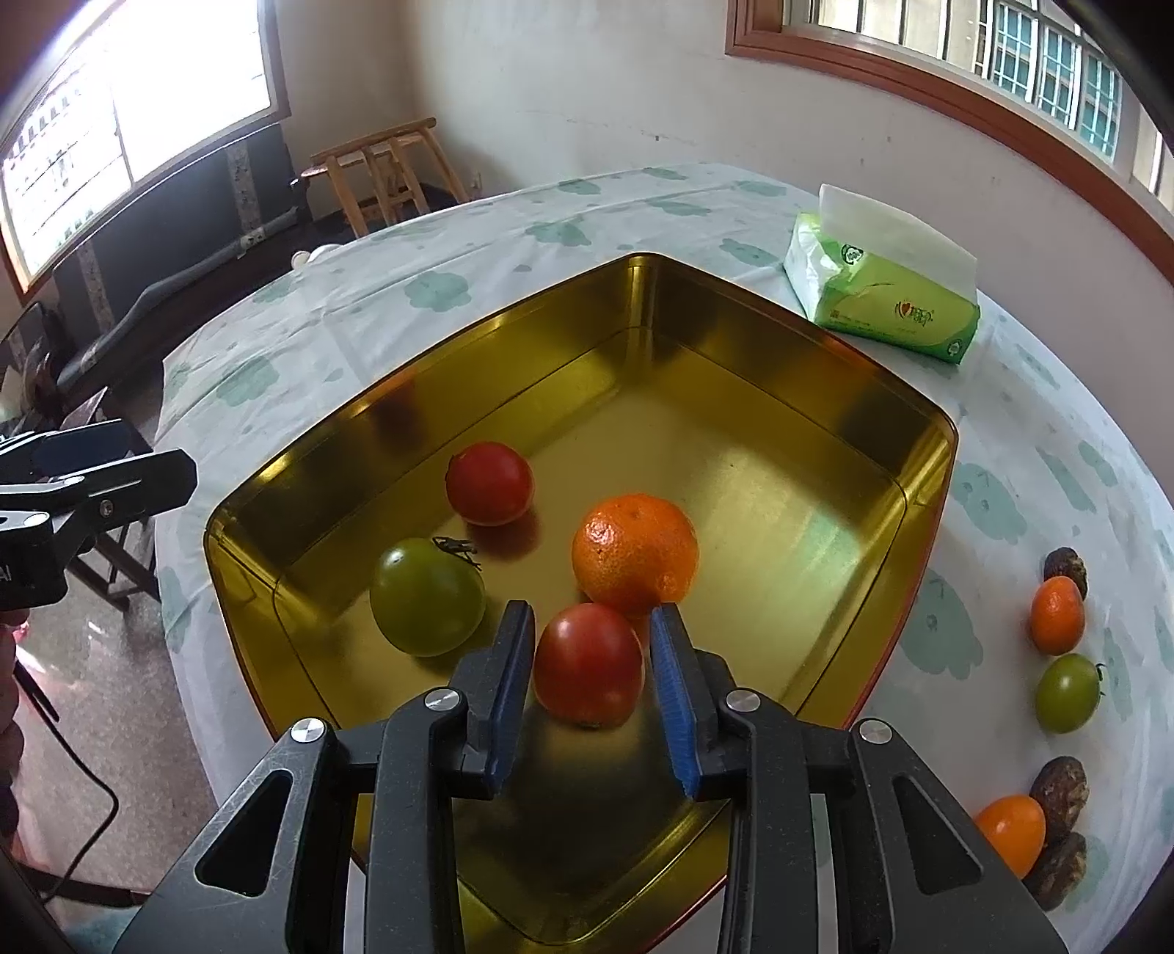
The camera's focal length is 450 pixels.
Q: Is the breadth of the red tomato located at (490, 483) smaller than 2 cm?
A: No.
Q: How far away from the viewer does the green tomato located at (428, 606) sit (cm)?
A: About 12.2 cm.
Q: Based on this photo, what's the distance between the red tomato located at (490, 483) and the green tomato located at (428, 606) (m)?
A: 0.049 m
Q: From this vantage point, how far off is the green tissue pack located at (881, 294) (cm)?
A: It's roughly 21.9 cm from the lens.
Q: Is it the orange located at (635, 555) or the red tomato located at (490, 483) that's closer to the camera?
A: The orange is nearer.
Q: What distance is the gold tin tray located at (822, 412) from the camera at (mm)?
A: Its depth is about 191 mm.
